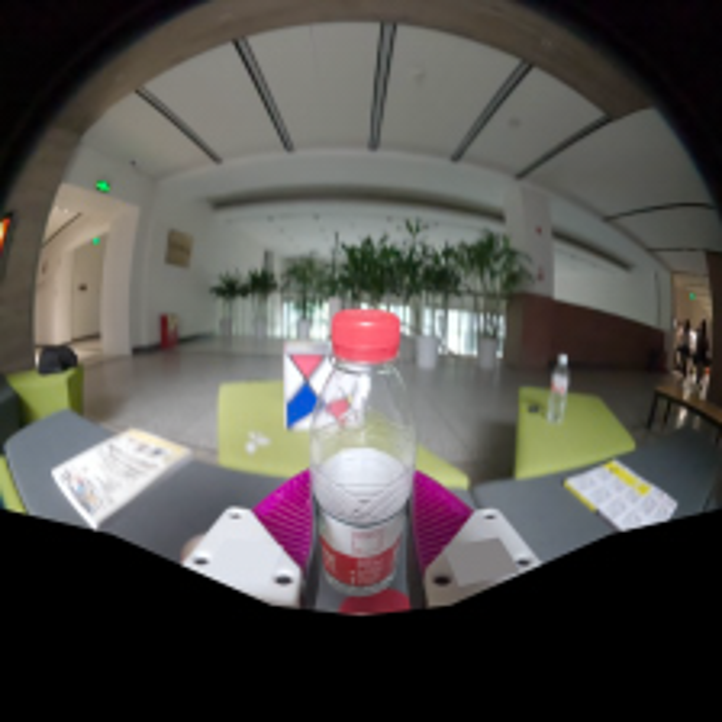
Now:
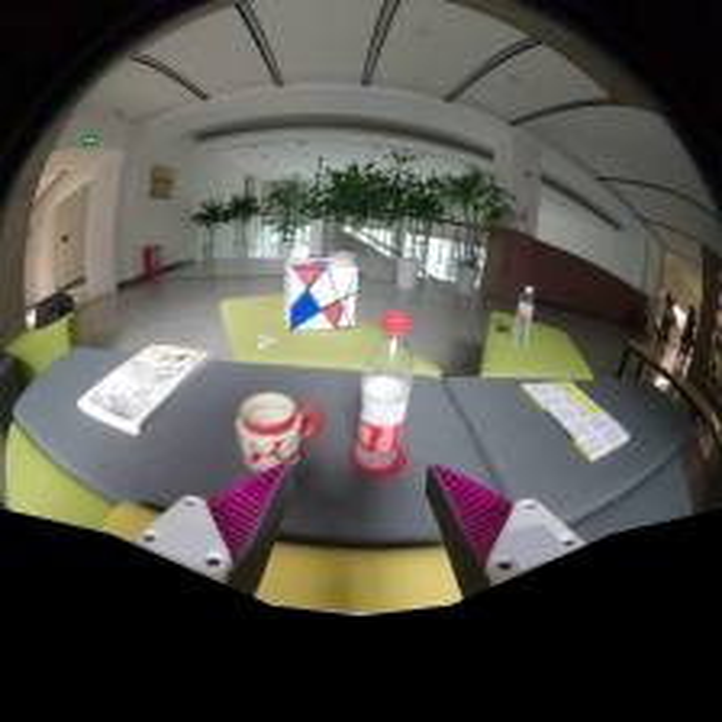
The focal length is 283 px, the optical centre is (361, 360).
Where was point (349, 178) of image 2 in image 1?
[364, 253]
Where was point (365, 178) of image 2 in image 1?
[380, 252]
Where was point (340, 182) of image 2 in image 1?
[354, 257]
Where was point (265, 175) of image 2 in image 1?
[283, 251]
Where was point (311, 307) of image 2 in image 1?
[311, 402]
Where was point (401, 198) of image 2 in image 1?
[417, 272]
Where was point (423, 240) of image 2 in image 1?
[442, 314]
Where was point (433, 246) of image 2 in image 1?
[452, 320]
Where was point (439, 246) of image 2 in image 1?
[458, 319]
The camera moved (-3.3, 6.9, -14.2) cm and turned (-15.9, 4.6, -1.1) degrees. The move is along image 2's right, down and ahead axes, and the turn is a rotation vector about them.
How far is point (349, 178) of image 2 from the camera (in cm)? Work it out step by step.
Same point in image 1: (364, 253)
Lens distortion: too large to triangulate
Depth by eye ≈ 296.9 cm
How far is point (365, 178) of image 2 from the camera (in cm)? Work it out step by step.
Same point in image 1: (380, 252)
Lens distortion: too large to triangulate
Depth by eye ≈ 302.8 cm
